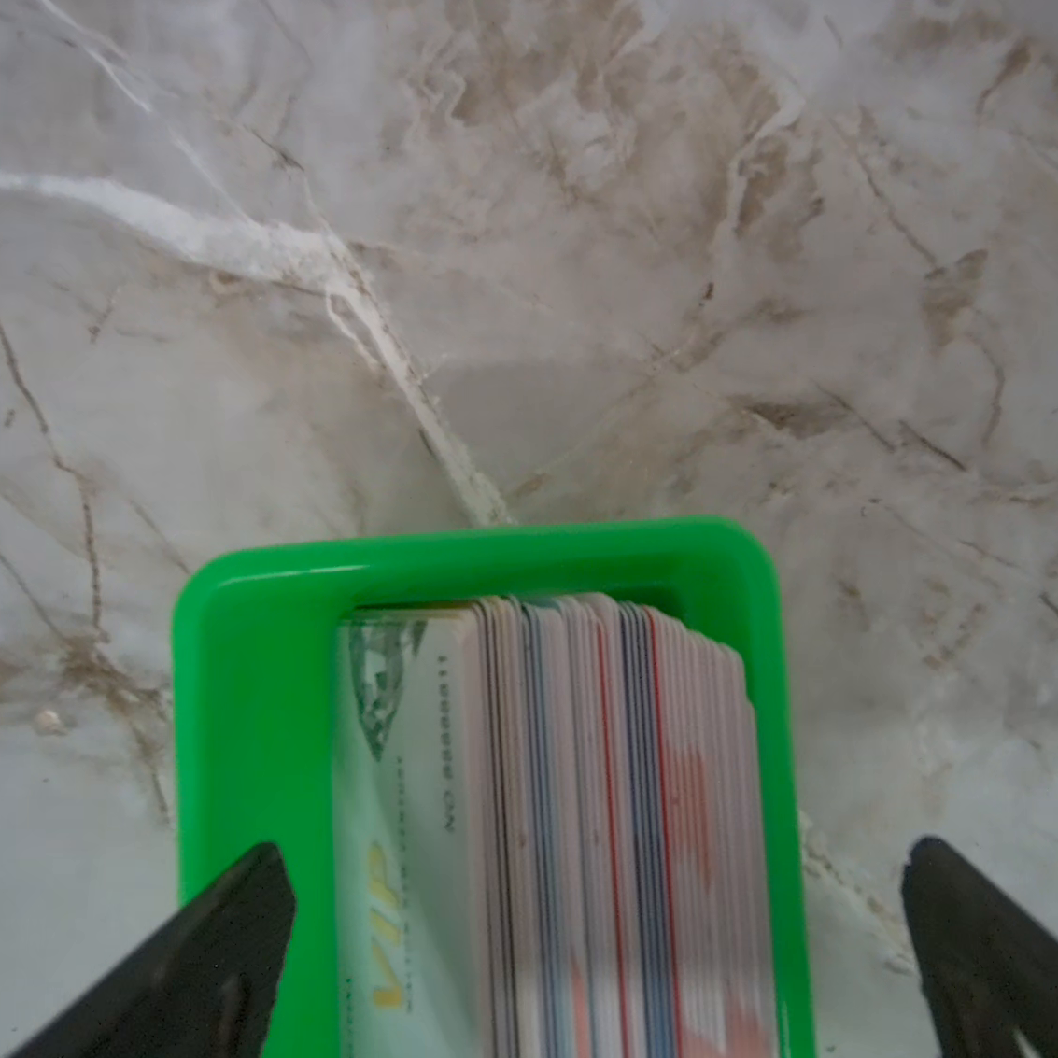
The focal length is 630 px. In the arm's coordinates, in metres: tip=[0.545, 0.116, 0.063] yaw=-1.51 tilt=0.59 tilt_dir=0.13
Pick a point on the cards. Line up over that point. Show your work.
Cards: at (589, 835)
Going straight down, the gripper lands at: (605, 868)
Gap right in the picture ≈ -0.003 m
Gap up in the picture ≈ 0.005 m
Picture right, in the arm's axes = (cos(yaw), sin(yaw)) = (cos(-1.51), sin(-1.51)) = (0.061, -0.998)
Picture up, in the arm's axes = (-sin(yaw), cos(yaw)) = (0.998, 0.061)
Move = gap right · picture right + gap up · picture up = -0.003 · (0.061, -0.998) + 0.005 · (0.998, 0.061) = (0.005, 0.003) m
Target = tip + move = (0.545, 0.116) + (0.005, 0.003) = (0.550, 0.119) m
Length of the move = √(0.005² + 0.003²) = 0.006 m
Lined up to begin with (within 0.02 m)? 0.006 < 0.02, so yes
